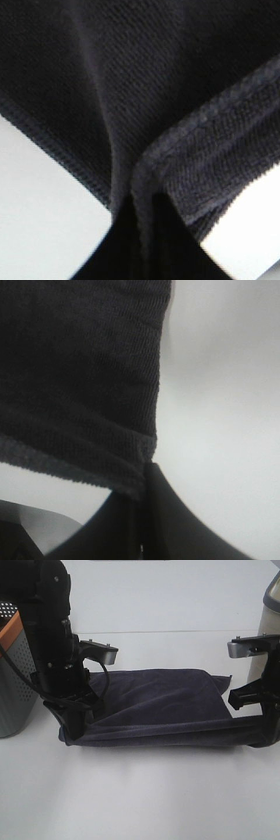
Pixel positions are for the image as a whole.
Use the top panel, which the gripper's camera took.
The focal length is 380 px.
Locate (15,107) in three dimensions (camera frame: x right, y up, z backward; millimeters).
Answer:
(-41, 11, -126)

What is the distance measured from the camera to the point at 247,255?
0.240 m

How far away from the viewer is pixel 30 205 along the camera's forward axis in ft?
0.615

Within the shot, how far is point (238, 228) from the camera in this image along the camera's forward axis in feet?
0.744

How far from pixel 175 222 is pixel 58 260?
0.422 ft

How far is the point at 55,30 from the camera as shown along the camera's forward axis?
12.7cm

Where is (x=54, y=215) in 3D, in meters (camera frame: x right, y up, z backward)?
(-0.042, -0.037, -0.194)

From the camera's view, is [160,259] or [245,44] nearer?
[160,259]

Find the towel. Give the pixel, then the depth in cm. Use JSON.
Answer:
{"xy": [130, 53], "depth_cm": 11.9}

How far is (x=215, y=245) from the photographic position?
230mm

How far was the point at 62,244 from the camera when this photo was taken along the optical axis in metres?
0.204

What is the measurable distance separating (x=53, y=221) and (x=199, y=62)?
11.5cm

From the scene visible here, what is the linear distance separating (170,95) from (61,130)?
38mm

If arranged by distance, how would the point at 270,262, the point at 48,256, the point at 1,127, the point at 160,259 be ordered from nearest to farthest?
1. the point at 160,259
2. the point at 1,127
3. the point at 48,256
4. the point at 270,262

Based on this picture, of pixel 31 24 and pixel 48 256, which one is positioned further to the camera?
pixel 48 256

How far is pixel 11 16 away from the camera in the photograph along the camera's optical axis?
12.6 cm

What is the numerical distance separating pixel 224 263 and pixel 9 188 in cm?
13.6

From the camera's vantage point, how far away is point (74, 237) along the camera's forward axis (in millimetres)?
203
